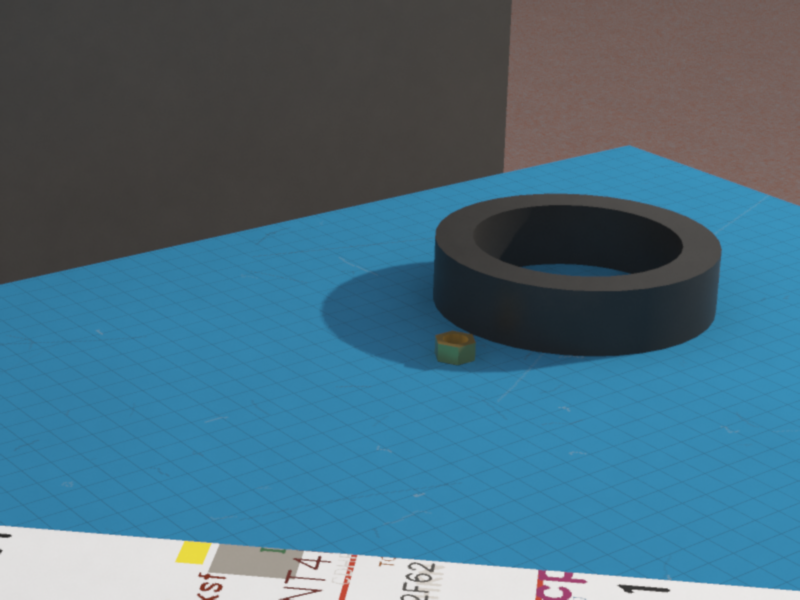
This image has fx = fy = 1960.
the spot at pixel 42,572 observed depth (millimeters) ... 522
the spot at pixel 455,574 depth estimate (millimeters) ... 527
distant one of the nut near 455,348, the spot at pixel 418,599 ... nut near 455,348
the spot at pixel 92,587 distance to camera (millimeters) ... 515
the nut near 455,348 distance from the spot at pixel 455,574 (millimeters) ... 142
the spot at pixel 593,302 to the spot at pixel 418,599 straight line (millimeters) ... 177
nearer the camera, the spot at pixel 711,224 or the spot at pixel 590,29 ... spot at pixel 711,224
